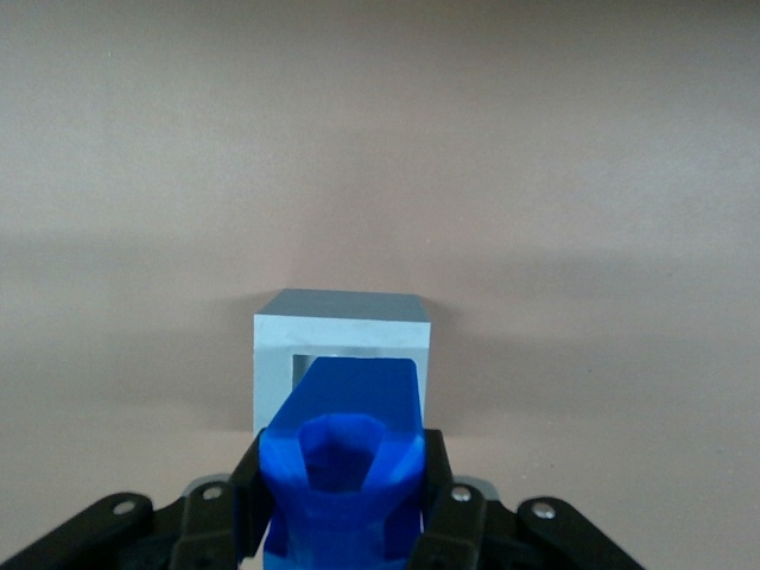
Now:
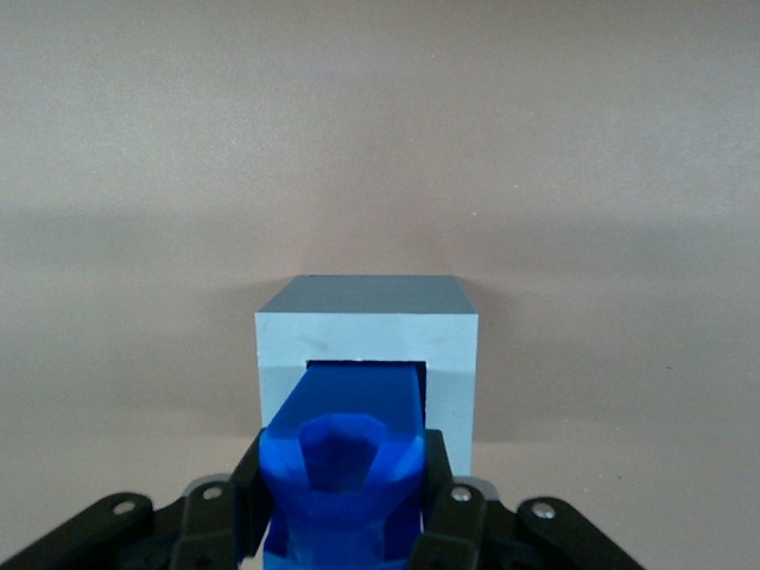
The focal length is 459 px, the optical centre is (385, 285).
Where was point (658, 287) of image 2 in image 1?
[578, 303]
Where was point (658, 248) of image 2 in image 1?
[577, 271]
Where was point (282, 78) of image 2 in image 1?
[270, 128]
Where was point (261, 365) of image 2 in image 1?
[251, 359]
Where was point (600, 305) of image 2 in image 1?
[531, 318]
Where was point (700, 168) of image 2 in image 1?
[607, 207]
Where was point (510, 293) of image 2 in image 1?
[457, 307]
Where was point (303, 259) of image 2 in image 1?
[284, 276]
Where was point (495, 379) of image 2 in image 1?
[446, 379]
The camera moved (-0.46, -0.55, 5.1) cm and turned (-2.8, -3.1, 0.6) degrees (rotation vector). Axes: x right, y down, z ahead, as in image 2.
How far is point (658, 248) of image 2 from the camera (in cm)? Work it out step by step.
Match in image 1: (577, 271)
Lens distortion: small
Without the rotation = (577, 271) rotated by (2.8, 3.1, -0.6) degrees = (607, 246)
Disparity in x = 607 - 658 = -51 px
Pixels from centre = 607 - 385 = 222 px
Depth = (focal length * move right - pixels from centre * move ahead) / disparity = (459 * (-0.46) - 222 * 5.1) / (-51) = (-211.14 - 1132.2) / (-51) = -1343.34 / (-51) = 26.3 cm
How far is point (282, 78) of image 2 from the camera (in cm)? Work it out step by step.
Match in image 1: (270, 128)
Lens distortion: small
Without the rotation = (270, 128) rotated by (2.8, 3.1, -0.6) degrees = (292, 106)
Disparity in y = 106 - 78 = 28 px
Pixels from centre = 106 - 285 = -179 px
Depth = (focal length * move down - pixels from centre * move ahead) / disparity = (459 * (-0.55) - (-179) * 5.1) / 28 = (-252.45 - (-912.9)) / 28 = 660.45 / 28 = 23.6 cm
